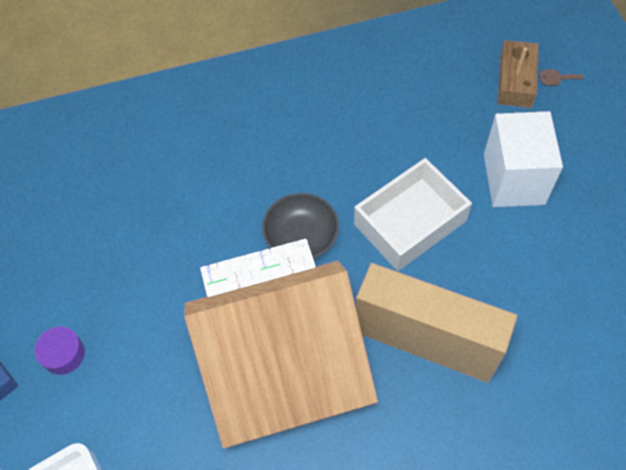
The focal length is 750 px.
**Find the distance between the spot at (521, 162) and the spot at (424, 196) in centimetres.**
12.5

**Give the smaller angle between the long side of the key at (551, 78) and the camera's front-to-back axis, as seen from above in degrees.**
86

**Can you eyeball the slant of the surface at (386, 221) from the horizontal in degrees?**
0

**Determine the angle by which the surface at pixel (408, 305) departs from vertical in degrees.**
90

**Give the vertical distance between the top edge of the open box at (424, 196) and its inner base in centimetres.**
3.6

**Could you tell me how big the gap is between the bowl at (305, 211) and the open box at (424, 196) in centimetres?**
1.9

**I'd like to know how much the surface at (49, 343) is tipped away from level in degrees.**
0

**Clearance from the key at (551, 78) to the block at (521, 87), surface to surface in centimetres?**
0.9

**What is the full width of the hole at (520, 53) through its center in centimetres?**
2.2

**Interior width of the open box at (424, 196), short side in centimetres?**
7.0

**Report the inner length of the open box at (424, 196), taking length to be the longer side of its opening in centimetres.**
9.8

